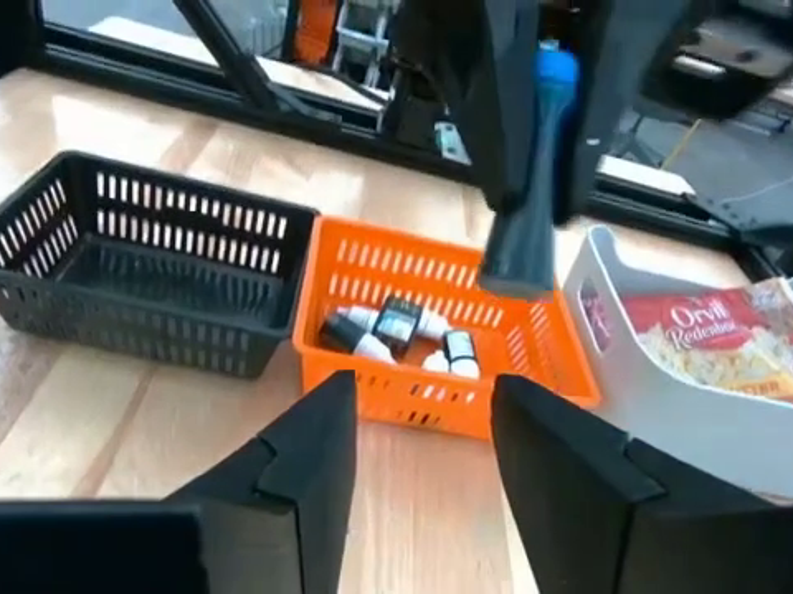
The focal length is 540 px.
Would the bright blue cap seen at column 557, row 63 get closer to the centre if the camera's view shifted right? -> yes
Taking max over x of the image's centre point and the popcorn bag seen at column 740, row 340, which would be picked, the object or the centre? -> the object
